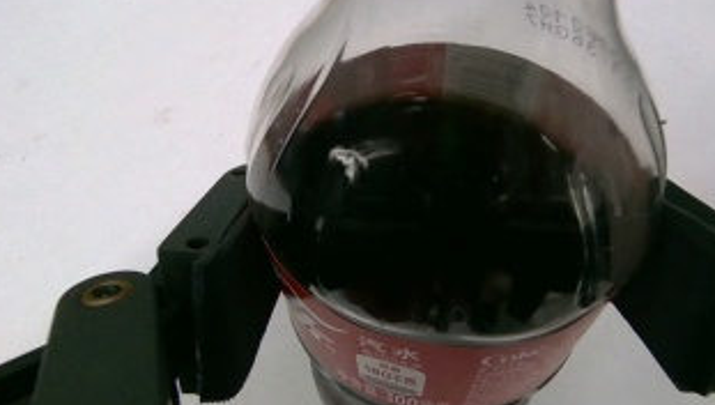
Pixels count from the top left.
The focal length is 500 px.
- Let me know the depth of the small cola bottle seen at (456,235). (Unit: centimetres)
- roughly 6.4 cm
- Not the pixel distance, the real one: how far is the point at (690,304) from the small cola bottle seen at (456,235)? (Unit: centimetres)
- roughly 4.5 cm
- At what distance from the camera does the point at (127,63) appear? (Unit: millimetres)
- roughly 288 mm
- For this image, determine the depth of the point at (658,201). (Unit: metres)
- roughly 0.077 m
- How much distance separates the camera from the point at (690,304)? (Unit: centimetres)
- roughly 7.6 cm
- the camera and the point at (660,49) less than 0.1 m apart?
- no
